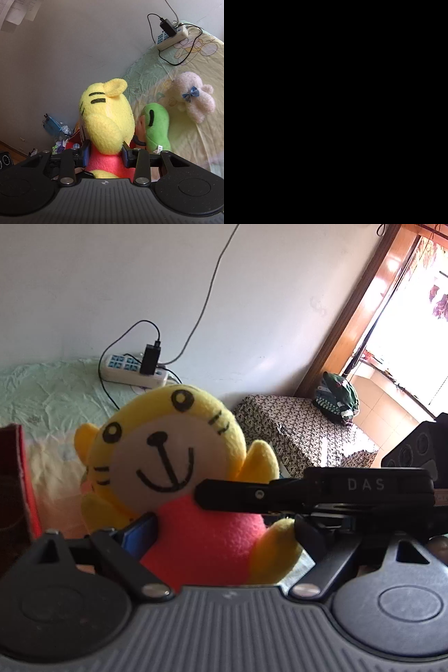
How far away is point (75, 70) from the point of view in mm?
757

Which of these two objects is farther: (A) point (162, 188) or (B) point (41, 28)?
(B) point (41, 28)

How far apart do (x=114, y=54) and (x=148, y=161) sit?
27.01 inches

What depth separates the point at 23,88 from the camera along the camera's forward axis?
88.0 centimetres

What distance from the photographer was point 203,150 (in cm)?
20.4

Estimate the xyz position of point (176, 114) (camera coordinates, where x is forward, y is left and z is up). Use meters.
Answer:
(0.309, -0.169, -0.007)

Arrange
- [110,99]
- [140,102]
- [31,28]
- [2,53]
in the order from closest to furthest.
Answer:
1. [110,99]
2. [140,102]
3. [31,28]
4. [2,53]

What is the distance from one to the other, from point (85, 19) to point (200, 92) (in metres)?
0.61

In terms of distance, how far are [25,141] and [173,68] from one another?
2.14 meters

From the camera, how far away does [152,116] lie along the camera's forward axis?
0.902 feet

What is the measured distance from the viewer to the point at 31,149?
1.91 meters

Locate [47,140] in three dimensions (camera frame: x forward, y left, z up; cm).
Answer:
(151.3, 84.1, -37.3)

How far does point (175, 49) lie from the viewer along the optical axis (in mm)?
422

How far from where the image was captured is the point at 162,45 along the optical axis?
471 millimetres

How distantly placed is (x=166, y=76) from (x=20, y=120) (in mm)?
1527

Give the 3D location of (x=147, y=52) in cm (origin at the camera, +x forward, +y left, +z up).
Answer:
(60.8, -19.0, 31.0)

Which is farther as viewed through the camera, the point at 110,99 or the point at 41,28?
the point at 41,28

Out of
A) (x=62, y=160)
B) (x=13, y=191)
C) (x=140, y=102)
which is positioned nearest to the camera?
(x=13, y=191)

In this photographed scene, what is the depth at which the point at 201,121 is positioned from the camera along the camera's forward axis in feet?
0.73

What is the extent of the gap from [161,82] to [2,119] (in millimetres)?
1893

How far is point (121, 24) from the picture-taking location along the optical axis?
0.54 metres

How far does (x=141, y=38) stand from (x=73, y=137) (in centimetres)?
59.5

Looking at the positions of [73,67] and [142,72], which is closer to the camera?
[142,72]
